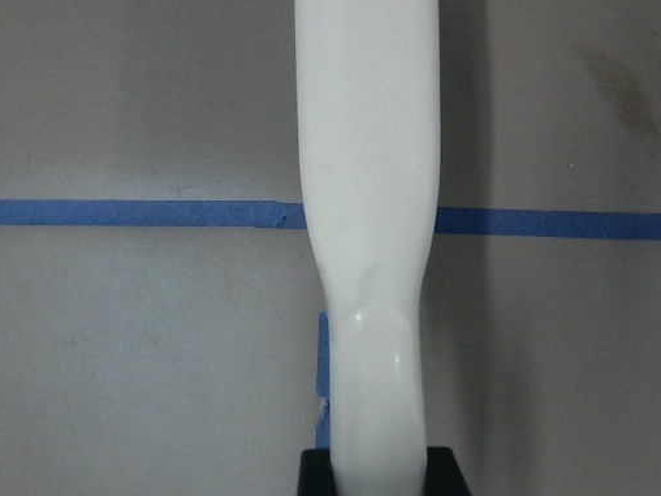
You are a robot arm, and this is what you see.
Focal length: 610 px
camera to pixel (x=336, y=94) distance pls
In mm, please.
About 146 millimeters from the camera.
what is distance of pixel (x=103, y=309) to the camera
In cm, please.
It's about 24 centimeters away.
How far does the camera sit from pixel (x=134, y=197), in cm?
Approximately 23 centimeters.
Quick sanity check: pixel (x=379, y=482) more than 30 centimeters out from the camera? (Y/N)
N
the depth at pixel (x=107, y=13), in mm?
Roughly 230 millimeters from the viewpoint.
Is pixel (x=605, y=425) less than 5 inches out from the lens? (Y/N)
N
